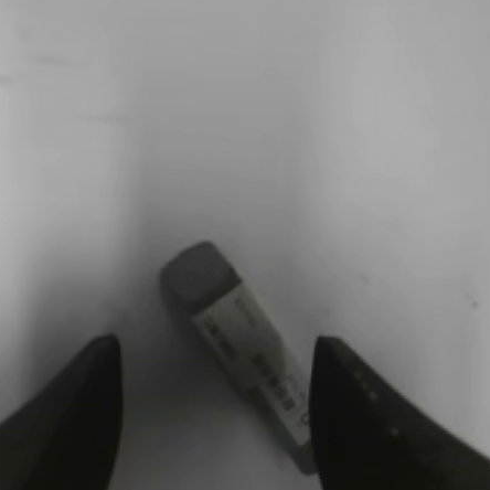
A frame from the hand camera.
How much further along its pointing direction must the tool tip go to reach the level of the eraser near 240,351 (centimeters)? 1.3 centimeters or so.
